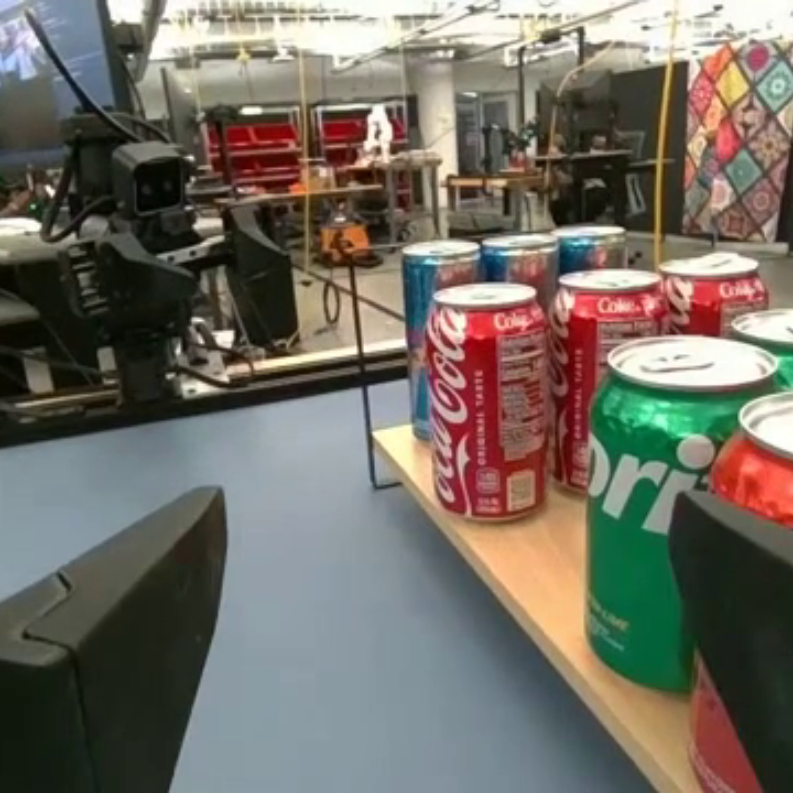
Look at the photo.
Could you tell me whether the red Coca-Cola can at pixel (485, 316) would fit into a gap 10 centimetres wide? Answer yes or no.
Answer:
yes
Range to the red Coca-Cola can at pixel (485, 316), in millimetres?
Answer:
364 millimetres.
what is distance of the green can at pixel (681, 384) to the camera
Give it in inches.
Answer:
About 8.8 inches.
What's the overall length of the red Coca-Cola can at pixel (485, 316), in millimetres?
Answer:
It comes to about 127 millimetres.
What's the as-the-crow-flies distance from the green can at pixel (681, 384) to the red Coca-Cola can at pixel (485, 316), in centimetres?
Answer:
15.2 centimetres or so.
